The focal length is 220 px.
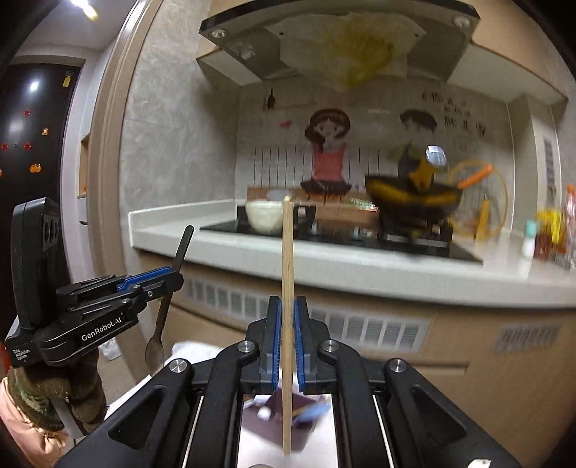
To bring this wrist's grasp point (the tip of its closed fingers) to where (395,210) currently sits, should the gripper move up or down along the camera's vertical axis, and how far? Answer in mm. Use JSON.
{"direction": "up", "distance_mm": 122}

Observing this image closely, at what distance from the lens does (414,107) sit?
0.689 metres

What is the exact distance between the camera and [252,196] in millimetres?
1041

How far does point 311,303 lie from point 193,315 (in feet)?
1.167

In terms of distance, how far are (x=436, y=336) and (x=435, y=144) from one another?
2.515ft

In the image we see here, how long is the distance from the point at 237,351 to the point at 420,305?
0.382m

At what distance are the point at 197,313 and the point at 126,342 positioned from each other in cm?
33.4

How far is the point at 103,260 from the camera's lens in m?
0.483

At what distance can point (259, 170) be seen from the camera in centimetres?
100.1

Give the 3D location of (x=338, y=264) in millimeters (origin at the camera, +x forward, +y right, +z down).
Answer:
(358, 85, 33)

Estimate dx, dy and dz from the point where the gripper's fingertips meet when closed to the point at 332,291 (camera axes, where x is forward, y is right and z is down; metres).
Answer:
(0.268, 0.083, 0.050)

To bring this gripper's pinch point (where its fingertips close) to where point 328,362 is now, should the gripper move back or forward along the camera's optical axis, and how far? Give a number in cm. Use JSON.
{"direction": "back", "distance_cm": 5.9}

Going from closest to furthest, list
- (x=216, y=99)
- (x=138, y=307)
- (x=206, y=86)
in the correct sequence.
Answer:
(x=138, y=307) → (x=206, y=86) → (x=216, y=99)

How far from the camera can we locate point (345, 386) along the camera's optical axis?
0.055 meters

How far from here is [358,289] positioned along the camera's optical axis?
35.4cm

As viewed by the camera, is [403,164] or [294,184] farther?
[294,184]

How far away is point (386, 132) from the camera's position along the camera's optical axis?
768mm

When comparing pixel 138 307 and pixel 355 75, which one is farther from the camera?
pixel 355 75

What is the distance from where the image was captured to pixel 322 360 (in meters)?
0.072

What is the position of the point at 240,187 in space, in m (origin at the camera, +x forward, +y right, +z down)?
(1.055, -0.231, -0.280)

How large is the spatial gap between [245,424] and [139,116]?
0.844 metres

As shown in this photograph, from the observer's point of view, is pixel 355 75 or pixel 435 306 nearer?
pixel 435 306

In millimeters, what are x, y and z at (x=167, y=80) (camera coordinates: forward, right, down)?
(534, -418, -572)

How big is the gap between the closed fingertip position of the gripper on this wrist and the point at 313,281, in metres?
0.257

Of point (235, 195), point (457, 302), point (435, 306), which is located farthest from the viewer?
point (235, 195)

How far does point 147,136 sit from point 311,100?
69.6 centimetres

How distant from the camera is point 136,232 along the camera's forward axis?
544 mm
